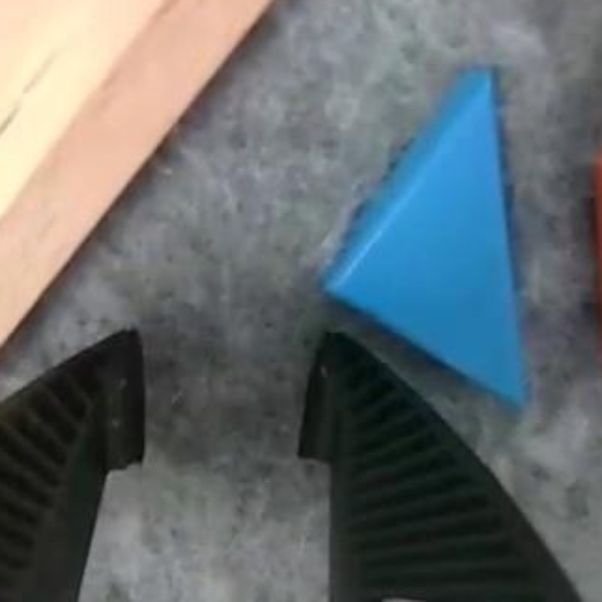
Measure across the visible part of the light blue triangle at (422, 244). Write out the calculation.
Actual size ~ 2.1 cm
Edge pixels: (341, 253), (506, 236)
Size in pixels = sqrt((506 - 341)**2 + (253 - 236)**2) = 166 px
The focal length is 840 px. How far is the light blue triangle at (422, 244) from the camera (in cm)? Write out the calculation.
Distance = focal length * actual size / size in pixels = 840 * 2.1 / 166 = 10.6 cm
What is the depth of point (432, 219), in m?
0.108
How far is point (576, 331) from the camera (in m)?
0.123
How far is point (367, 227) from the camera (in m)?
0.109
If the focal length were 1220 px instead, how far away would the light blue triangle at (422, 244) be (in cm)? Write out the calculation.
Distance = focal length * actual size / size in pixels = 1220 * 2.1 / 166 = 15.4 cm
